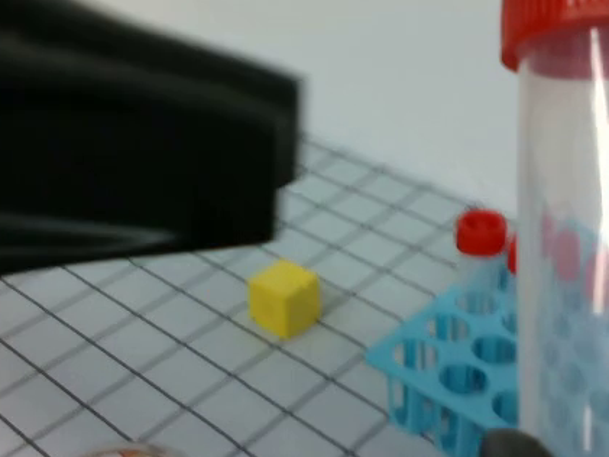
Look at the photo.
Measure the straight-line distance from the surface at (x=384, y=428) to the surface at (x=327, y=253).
18.0 cm

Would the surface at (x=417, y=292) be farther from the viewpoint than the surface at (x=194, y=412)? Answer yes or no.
Yes

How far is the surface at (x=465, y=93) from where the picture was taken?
70.7 cm

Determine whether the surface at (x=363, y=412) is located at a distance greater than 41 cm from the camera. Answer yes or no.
Yes

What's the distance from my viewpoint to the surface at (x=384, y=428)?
51.3 cm

